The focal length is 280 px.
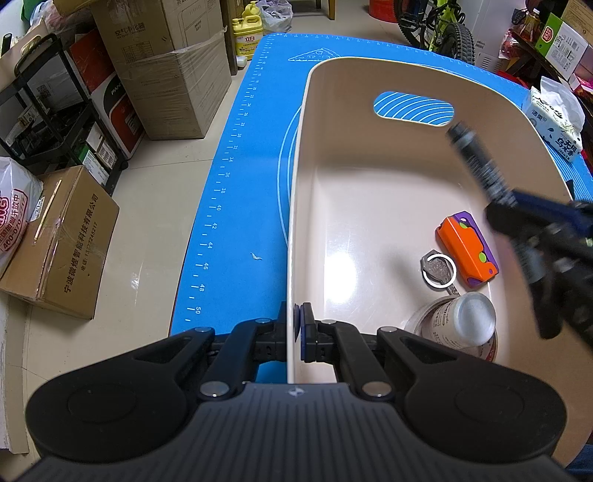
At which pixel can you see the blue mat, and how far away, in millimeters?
(237, 155), 287 millimeters

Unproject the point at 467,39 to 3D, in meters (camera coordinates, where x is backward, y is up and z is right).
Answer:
(-0.445, 0.497, 0.415)

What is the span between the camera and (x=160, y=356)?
2.74 inches

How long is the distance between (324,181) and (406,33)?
1.650m

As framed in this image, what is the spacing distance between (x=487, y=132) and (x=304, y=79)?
258 mm

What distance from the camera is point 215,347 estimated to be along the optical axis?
0.287ft

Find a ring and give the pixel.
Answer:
[454, 268]

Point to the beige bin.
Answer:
[296,208]

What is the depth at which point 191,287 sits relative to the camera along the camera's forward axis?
8.86 inches

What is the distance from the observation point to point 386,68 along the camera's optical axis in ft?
0.602

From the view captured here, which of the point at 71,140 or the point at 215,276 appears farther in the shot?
the point at 71,140

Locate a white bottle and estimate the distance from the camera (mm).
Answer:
(465, 321), 146 mm

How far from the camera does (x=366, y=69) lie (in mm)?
186

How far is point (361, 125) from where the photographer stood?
0.234 m

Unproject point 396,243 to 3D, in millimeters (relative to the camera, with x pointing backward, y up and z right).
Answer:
(-239, -1, 89)

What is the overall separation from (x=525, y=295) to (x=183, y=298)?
30.0 cm

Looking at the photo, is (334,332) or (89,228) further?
(89,228)

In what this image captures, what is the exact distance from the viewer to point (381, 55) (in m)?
0.392

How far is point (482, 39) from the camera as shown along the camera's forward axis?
2.877 ft

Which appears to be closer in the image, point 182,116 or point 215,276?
point 215,276

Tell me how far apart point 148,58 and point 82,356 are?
2.947 feet

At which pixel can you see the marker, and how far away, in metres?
(477, 163), 0.128 metres
